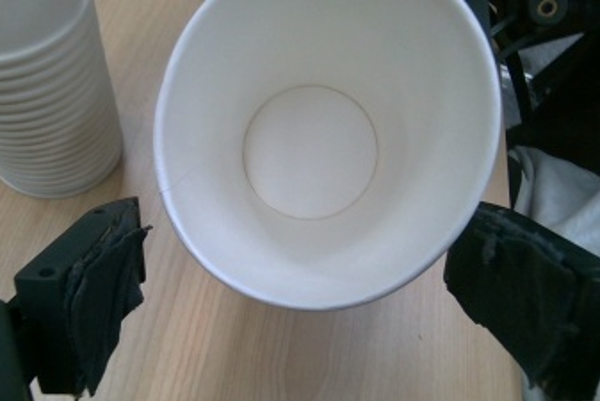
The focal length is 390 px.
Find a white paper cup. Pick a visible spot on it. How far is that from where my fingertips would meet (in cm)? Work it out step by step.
Where the fingertips would meet: at (289, 239), depth ≈ 11.4 cm
White paper cup: at (328, 123), depth ≈ 10.9 cm
Ahead = object depth - fingertip depth = 10.9 - 11.4 = -0.5 cm
Right of the fingertips ≈ 1.1 cm
Down from the fingertips ≈ -3.3 cm
Distance = √(ahead² + right² + down²) = √((-0.5)² + 1.1² + (-3.3)²) = 3.5 cm
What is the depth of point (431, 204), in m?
0.08
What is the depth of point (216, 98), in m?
0.09
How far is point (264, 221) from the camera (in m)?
0.11
